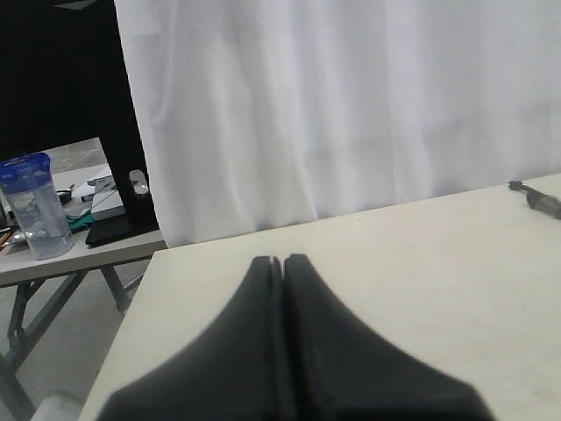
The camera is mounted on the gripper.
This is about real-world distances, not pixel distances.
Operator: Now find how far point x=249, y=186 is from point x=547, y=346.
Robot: 0.45 meters
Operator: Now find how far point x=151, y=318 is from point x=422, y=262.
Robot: 0.35 meters
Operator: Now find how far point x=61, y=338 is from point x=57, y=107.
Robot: 0.97 meters
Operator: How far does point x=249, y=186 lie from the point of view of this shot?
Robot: 0.70 meters
